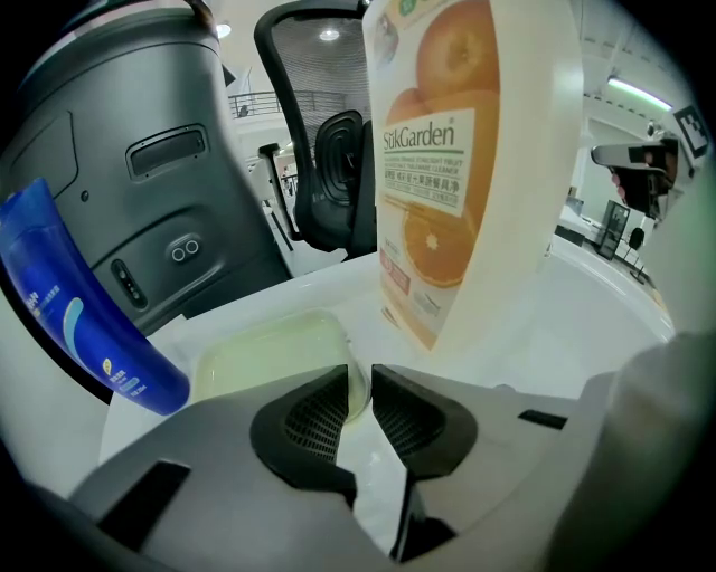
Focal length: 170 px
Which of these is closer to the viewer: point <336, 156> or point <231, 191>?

Point <231, 191>.

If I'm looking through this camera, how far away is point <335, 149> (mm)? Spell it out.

Three hundred seventy-two millimetres.

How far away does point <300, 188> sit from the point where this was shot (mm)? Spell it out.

Four hundred twenty-five millimetres.

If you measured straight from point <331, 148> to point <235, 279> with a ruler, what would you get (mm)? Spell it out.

Three hundred ninety-five millimetres.

